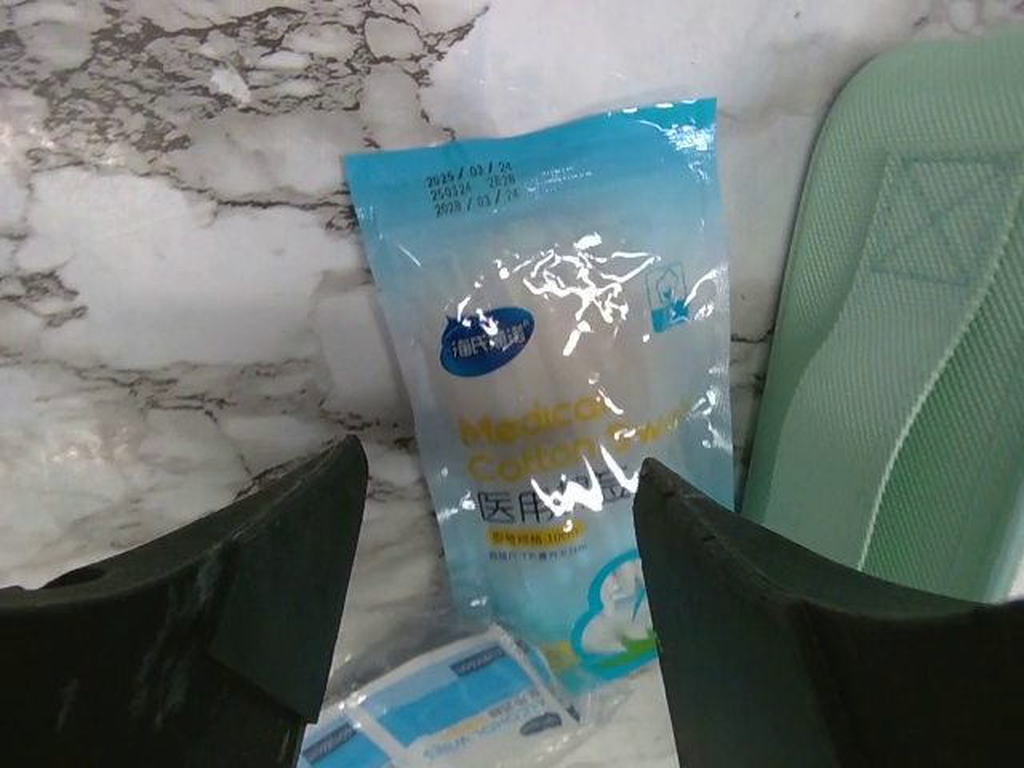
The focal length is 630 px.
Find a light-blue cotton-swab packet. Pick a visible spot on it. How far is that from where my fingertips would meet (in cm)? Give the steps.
Where the fingertips would meet: at (489, 470), depth ≈ 14.9 cm
Light-blue cotton-swab packet: at (549, 268), depth ≈ 16.4 cm
Ahead = object depth - fingertip depth = 16.4 - 14.9 = 1.5 cm
Right of the fingertips ≈ 1.5 cm
Down from the fingertips ≈ -5.1 cm
Straight-line distance = √(ahead² + right² + down²) = √(1.5² + 1.5² + (-5.1)²) = 5.5 cm
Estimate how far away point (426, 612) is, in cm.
18.6
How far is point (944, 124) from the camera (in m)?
0.15
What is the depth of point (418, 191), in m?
0.15
